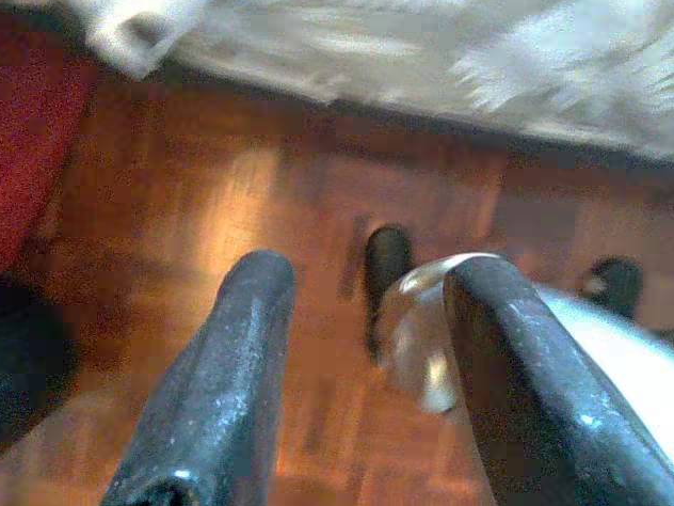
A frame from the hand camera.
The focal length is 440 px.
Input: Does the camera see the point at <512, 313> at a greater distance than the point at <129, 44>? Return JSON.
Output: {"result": false}
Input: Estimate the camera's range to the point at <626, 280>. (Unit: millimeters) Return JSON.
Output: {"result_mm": 628}
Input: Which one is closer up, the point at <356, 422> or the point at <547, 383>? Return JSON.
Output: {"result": "point at <547, 383>"}
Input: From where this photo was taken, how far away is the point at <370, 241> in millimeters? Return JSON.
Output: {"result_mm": 625}
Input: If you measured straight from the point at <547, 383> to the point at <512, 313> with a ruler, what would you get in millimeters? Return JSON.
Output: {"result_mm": 15}
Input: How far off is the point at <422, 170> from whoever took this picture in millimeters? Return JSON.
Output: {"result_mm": 628}
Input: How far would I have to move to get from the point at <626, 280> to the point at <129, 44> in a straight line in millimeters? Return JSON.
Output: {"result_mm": 687}
